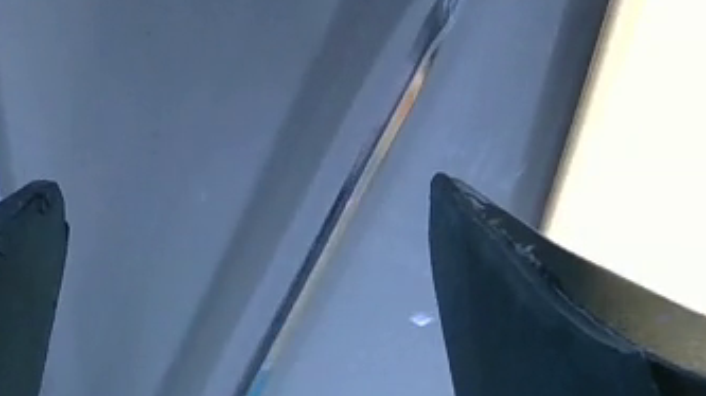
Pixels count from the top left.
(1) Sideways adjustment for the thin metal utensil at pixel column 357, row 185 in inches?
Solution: 1.2 to the right
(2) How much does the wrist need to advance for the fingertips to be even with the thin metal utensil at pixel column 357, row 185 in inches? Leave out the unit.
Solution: 1.5
